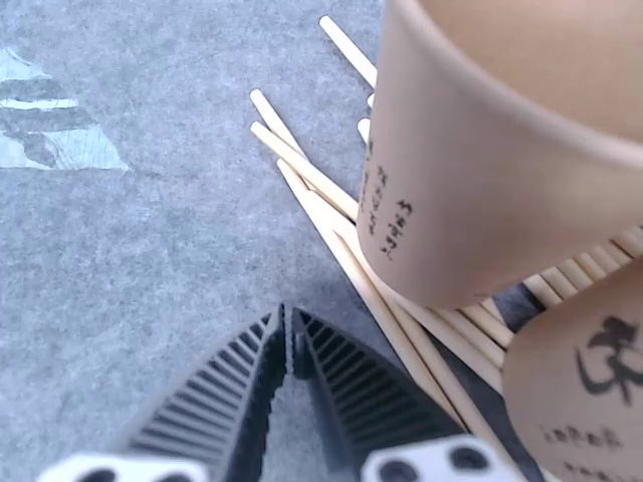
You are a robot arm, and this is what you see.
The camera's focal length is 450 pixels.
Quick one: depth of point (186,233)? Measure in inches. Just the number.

6.4

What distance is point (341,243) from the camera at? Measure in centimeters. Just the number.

15.6

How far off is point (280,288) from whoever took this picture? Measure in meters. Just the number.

0.158

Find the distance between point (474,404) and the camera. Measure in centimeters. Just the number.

14.4

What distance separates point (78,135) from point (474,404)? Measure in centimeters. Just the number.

17.1

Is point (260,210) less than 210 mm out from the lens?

Yes.

